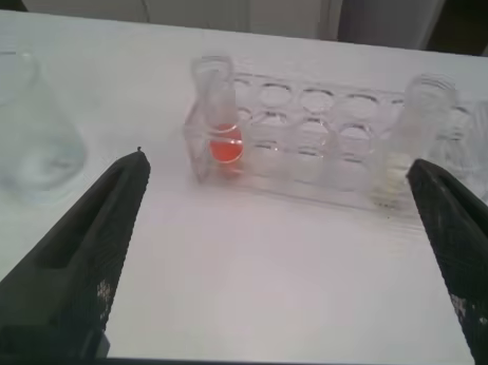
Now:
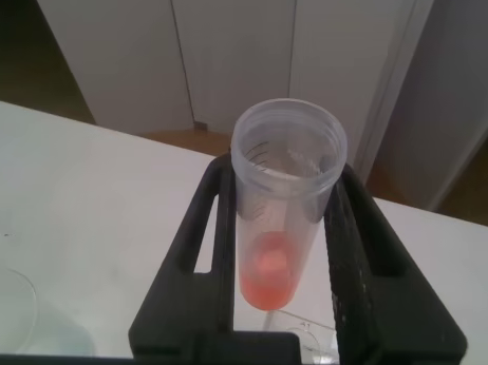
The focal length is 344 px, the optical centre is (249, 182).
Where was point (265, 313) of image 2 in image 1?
[216, 107]
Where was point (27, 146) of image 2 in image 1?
[3, 29]
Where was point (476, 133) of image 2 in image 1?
[417, 36]
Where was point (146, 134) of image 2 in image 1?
hidden
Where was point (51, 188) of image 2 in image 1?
[29, 54]
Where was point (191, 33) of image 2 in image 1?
out of view
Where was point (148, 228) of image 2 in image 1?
[117, 69]
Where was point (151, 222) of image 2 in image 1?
[119, 65]
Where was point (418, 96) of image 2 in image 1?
[365, 11]
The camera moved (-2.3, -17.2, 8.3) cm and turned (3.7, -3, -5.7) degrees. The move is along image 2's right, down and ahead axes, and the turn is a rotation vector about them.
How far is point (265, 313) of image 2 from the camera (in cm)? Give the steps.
In image 1: (216, 107)
Lens distortion: small
With the camera's turn undone = (216, 107) rotated by (-3.7, 3, 5.7) degrees = (241, 128)
Parallax in y = 128 - 313 = -185 px
Pixels from centre = 128 - 182 = -54 px
Depth = (focal length · move down - pixels from centre · move ahead) / parallax = (344 · (-17.2) - (-54) · 8.3) / (-185) = (-5916.8 - (-448.2)) / (-185) = -5468.6 / (-185) = 29.6 cm
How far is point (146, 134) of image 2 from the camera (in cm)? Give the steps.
In image 1: hidden, so can't triangulate
Depth by eye ≈ 147.4 cm
